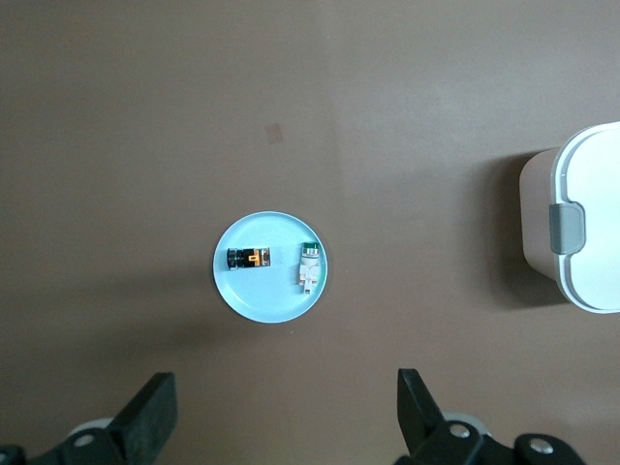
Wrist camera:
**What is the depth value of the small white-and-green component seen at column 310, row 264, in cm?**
About 59.2 centimeters from the camera.

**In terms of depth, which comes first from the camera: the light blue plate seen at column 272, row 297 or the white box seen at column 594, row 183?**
The white box is in front.

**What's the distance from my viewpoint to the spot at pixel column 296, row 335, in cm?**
Somewhere near 64.0 centimeters.

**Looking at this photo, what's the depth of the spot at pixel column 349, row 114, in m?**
Maybe 0.591 meters.

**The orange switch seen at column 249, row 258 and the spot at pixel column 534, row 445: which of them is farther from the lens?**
That's the orange switch seen at column 249, row 258.

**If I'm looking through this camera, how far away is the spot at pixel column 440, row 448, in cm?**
That's 9.7 centimeters.

